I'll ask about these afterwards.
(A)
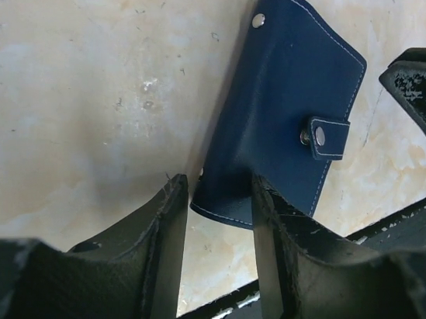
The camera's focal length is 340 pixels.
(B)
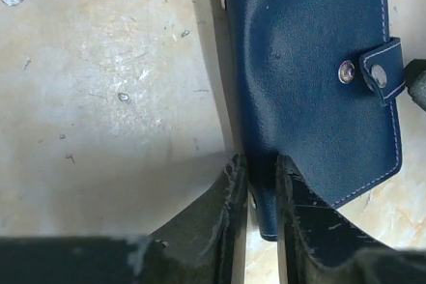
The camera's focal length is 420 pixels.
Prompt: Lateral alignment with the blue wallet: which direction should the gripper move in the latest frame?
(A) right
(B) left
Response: (A) right

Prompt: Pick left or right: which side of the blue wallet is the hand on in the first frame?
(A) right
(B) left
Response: (B) left

